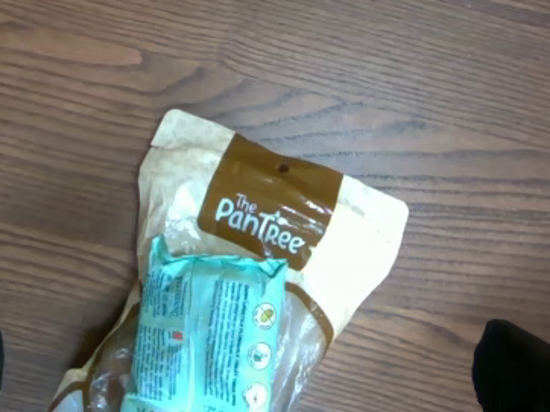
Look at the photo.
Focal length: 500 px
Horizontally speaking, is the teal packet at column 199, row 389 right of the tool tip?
no

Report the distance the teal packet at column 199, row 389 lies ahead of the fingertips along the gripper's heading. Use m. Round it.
0.10 m

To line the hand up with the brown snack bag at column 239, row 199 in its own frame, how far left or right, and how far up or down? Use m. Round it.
right: 0.01 m; down: 0.06 m

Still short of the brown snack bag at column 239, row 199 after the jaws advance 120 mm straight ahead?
yes

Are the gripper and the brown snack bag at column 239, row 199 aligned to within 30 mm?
no

